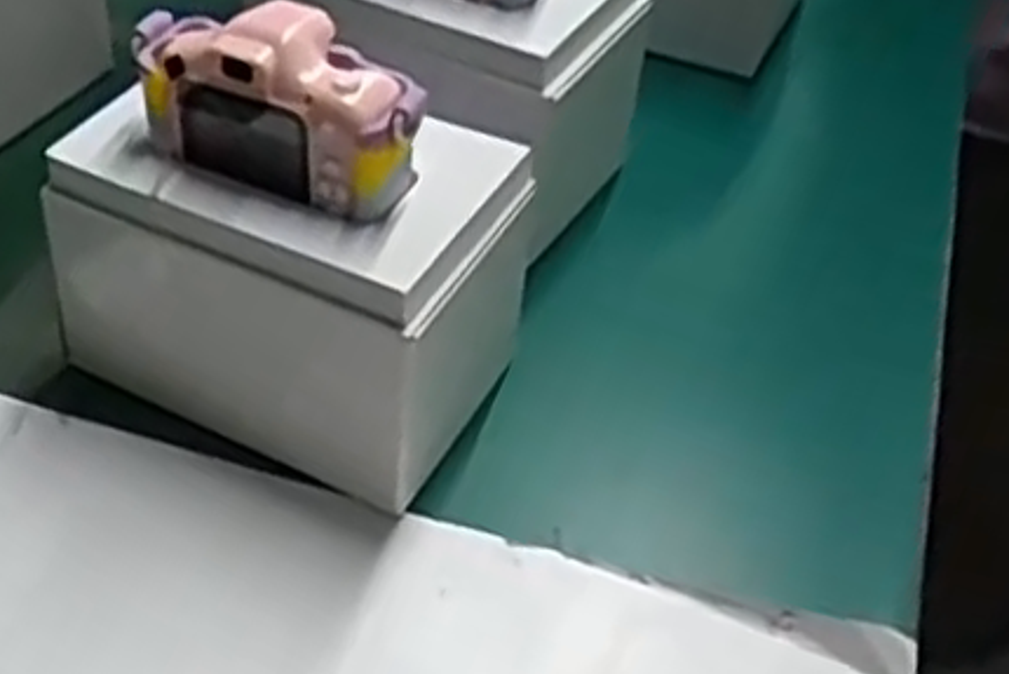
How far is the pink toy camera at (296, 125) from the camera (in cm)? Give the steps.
Endpoints: (132, 42), (415, 142)
Physical size: about 9.6 cm
Size in the image = sqrt((415 - 132)^2 + (142 - 42)^2) = 300 px
Focal length: about 1430 px
Depth = focal length * physical size / size in the image = 1430 * 9.6 / 300 = 45.8 cm
